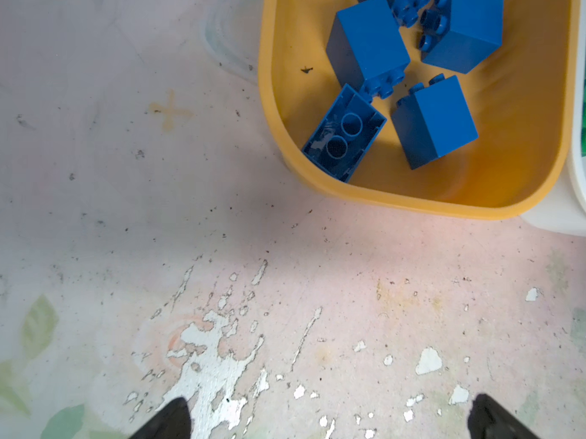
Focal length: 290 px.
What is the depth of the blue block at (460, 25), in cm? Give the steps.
True size ≈ 5.3 cm
Opposite edges: (421, 15), (501, 37)
Size in pixels = √((501 - 421)² + (37 - 15)²) = 83 px
Distance from the camera = focal length · true size / size in pixels = 290 · 5.3 / 83 = 18.5 cm
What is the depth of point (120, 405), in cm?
16.6
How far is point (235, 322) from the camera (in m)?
0.180
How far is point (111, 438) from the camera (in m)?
0.165
